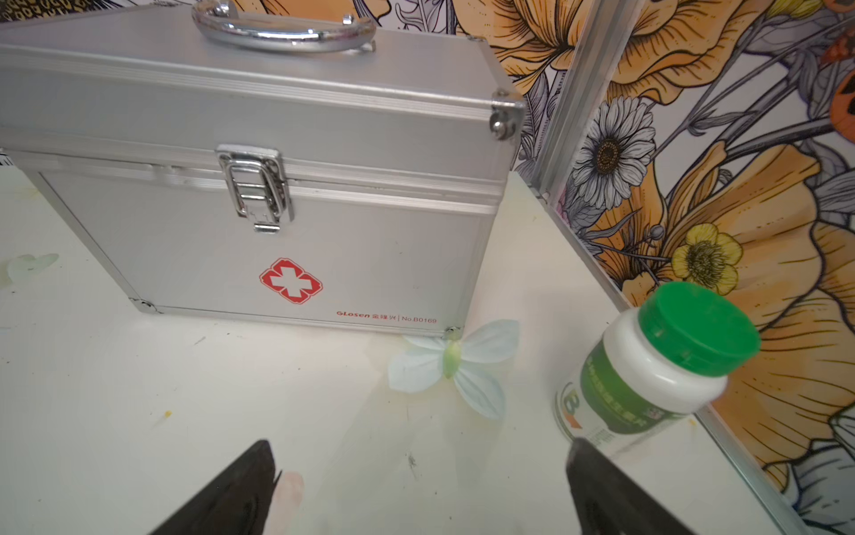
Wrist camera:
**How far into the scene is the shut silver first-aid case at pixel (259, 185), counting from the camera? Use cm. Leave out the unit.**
15.4

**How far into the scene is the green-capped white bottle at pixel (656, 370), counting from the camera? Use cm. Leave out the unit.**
13.7

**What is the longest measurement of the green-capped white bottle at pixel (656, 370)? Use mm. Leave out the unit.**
111

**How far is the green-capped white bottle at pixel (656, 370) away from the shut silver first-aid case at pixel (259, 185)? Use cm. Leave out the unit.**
20.9

